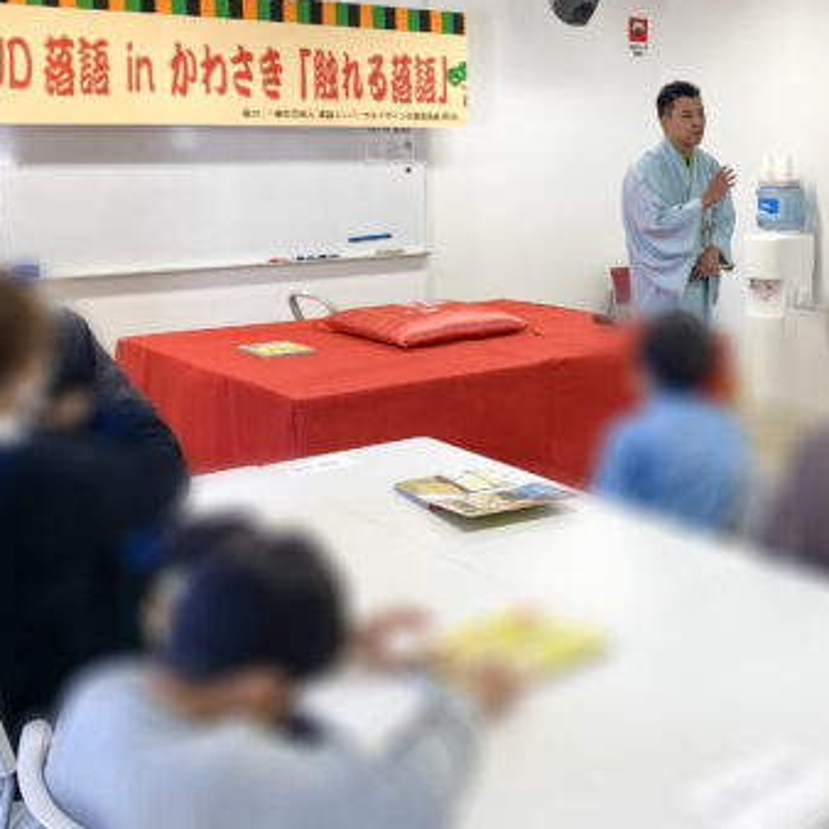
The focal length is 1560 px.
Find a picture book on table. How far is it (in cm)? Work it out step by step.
Pixel: (479, 494)
Edge pixels: (393, 486), (570, 496)
Apparent span = sqrt((570 - 393)^2 + (496 - 486)^2) = 177 px
Physical span ≈ 35.0 cm
Distance = focal length * physical span / apparent span = 1560 * 35.0 / 177 = 308.5 cm
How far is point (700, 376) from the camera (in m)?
1.634
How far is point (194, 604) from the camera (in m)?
1.547
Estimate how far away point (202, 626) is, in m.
1.548
